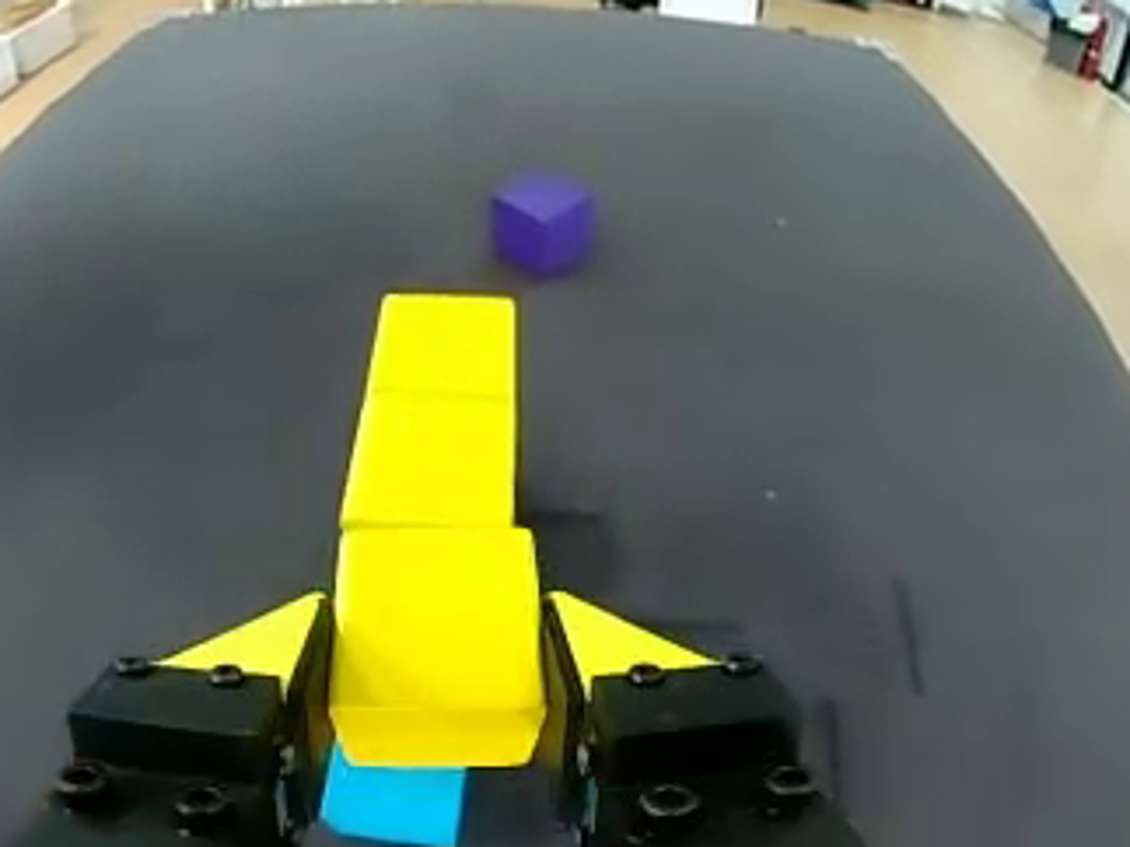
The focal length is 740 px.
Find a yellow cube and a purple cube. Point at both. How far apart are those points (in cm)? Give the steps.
Yellow cube: at (435, 607), depth ≈ 10.2 cm
Purple cube: at (547, 211), depth ≈ 30.2 cm
Difference in the image plane ≈ 9.8 cm
Depth difference = 30.2 - 10.2 = 20.0 cm
Total distance = √(difference in the image plane² + depth difference²) = √(9.8² + 20.0²) = 22.3 cm
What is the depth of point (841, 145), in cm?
40.7
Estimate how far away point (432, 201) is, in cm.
35.9
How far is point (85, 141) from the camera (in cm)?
43.2
